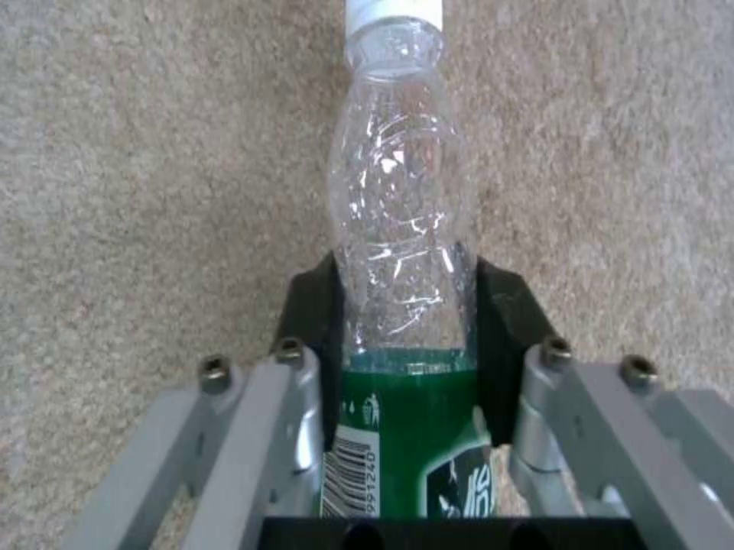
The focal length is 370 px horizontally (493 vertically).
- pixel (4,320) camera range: 11.2 cm
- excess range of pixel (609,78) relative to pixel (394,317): 9.1 cm
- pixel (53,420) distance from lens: 11.5 cm
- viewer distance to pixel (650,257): 19.9 cm
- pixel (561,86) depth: 18.5 cm
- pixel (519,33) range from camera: 17.8 cm
